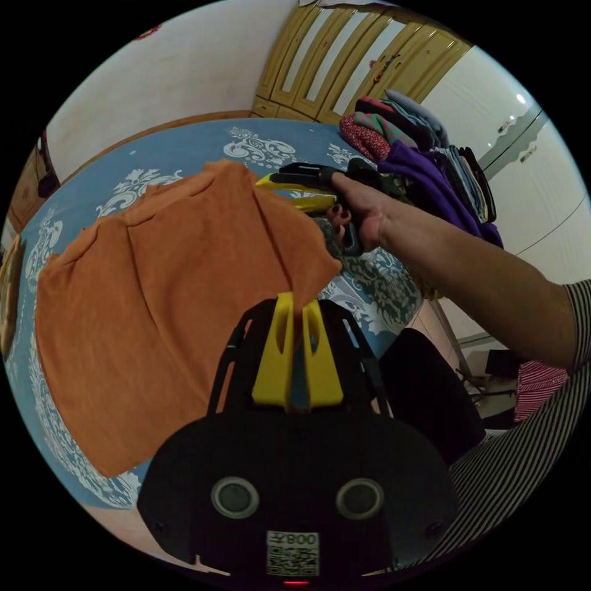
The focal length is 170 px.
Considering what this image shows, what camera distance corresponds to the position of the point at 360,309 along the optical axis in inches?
15.39

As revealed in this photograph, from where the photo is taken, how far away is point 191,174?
37.5 cm

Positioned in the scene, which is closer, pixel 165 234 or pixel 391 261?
pixel 165 234

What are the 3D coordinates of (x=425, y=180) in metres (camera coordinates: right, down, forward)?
(0.302, -0.287, 0.279)

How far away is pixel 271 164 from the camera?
1.582ft

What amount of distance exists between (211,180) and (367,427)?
50.2 cm

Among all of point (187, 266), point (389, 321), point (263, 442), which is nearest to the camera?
point (263, 442)

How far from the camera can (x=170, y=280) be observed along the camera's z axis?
235mm

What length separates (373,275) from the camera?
439 millimetres

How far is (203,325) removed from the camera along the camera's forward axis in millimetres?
235

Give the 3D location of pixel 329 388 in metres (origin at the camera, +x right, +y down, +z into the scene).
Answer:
(0.013, 0.036, 0.066)

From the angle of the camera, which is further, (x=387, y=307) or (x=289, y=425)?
(x=387, y=307)

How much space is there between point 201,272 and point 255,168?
0.423 meters

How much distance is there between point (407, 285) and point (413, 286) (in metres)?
0.030

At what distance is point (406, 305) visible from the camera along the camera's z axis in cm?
44.4

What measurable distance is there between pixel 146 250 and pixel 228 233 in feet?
0.542

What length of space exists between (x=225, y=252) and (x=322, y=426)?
1.026 feet

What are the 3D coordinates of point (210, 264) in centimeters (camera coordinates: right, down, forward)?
(-15.6, -6.5, 27.9)

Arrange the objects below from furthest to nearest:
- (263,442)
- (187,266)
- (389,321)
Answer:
1. (389,321)
2. (187,266)
3. (263,442)

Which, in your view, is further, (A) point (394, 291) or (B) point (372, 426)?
(A) point (394, 291)

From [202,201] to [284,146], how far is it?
517 millimetres

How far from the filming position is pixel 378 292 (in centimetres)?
42.6

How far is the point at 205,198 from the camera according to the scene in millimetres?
320
